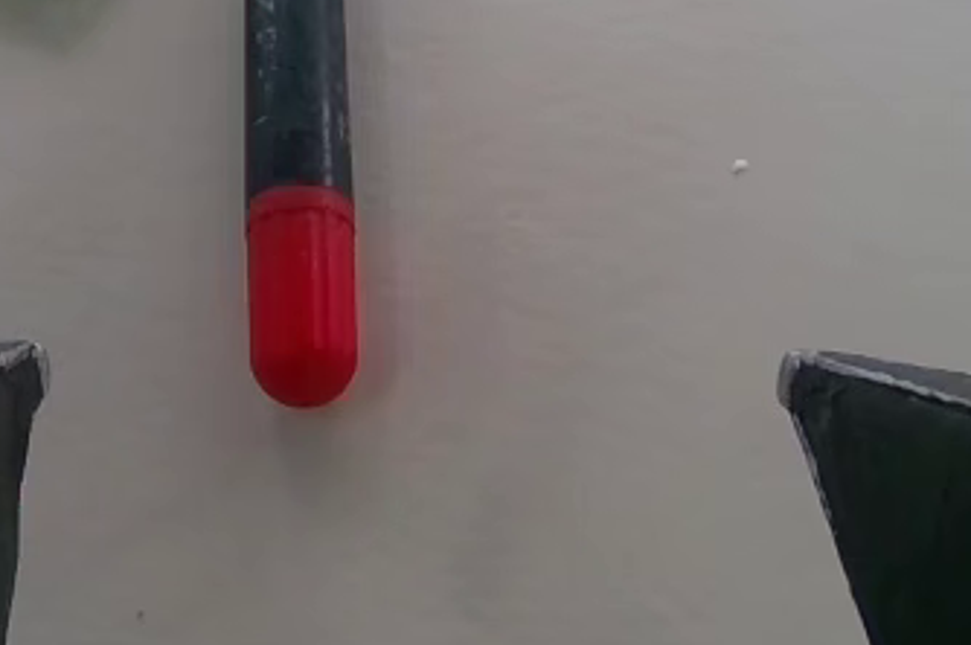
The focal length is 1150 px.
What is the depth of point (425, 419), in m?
0.174
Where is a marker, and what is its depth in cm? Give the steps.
Position in the image: (300, 210)
Opposite edges: (244, 102), (346, 100)
Size in pixels = √((346 - 244)² + (102 - 100)²) = 102 px
True size ≈ 1.7 cm
Distance from the camera = focal length × true size / size in pixels = 1150 × 1.7 / 102 = 19.2 cm
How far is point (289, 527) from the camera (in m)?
0.169
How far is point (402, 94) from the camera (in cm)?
20.4
